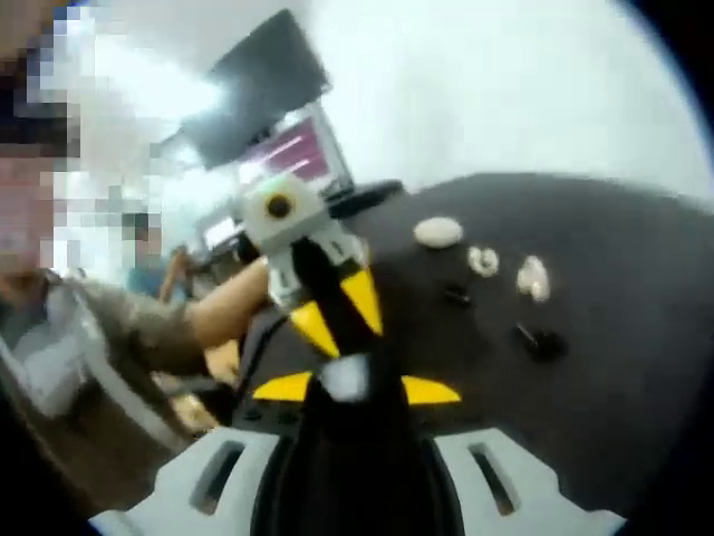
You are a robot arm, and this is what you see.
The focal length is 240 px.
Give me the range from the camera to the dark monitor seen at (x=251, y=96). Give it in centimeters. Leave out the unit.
55.2
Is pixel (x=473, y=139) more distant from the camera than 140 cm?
no
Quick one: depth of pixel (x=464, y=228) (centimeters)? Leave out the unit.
29.7
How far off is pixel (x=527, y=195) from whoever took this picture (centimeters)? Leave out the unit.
32.0
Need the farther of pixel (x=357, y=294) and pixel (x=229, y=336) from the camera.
pixel (x=229, y=336)
